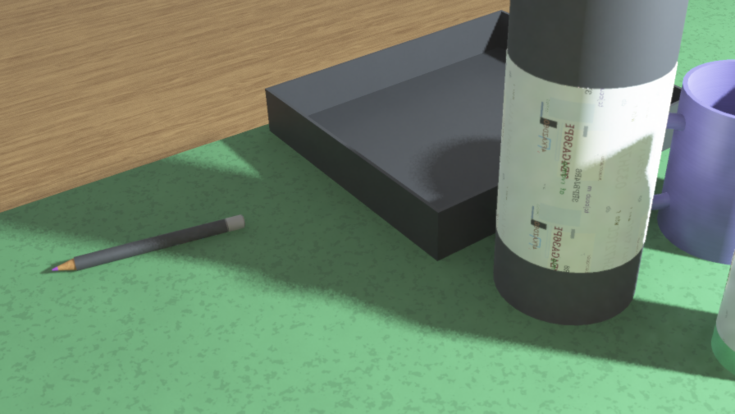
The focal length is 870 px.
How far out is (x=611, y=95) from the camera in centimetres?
42.8

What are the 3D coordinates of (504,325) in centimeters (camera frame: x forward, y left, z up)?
(51.6, -8.1, -7.0)

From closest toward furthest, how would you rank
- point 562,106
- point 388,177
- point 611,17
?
point 611,17, point 562,106, point 388,177

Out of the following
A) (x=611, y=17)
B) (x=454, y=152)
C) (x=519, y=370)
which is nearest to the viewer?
(x=611, y=17)

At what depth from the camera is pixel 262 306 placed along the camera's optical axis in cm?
53.7

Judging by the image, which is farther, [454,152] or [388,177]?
[454,152]

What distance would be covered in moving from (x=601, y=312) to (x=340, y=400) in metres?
0.16

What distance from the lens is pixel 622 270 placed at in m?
0.50

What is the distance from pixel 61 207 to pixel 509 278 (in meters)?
0.33

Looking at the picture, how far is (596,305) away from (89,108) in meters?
2.05

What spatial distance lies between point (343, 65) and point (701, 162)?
1.024ft

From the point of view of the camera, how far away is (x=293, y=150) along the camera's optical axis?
0.69 m

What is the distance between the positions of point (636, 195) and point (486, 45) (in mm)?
378

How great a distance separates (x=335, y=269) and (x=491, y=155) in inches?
6.87

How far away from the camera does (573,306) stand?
50.6 centimetres

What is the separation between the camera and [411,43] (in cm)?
76.2

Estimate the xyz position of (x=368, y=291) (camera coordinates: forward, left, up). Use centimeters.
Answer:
(54.6, -0.1, -5.3)

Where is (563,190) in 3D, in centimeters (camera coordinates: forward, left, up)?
(46.3, -10.4, 0.9)

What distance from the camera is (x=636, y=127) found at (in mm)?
442

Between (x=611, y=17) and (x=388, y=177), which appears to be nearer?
(x=611, y=17)

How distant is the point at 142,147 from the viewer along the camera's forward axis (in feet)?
7.07

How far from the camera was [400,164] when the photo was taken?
66.2cm

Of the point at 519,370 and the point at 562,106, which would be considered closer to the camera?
the point at 562,106
